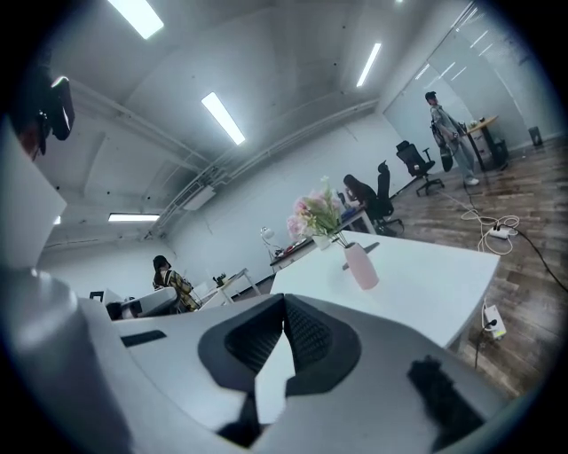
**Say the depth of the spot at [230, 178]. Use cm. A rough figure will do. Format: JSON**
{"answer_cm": 324}

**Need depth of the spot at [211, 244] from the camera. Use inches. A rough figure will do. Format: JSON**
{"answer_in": 150}

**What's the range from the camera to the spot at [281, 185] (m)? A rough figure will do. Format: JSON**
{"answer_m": 3.61}

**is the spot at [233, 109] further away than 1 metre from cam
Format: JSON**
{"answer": true}

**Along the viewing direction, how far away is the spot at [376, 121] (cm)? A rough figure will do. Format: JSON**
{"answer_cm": 324}

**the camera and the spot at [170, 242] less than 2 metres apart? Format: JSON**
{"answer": false}

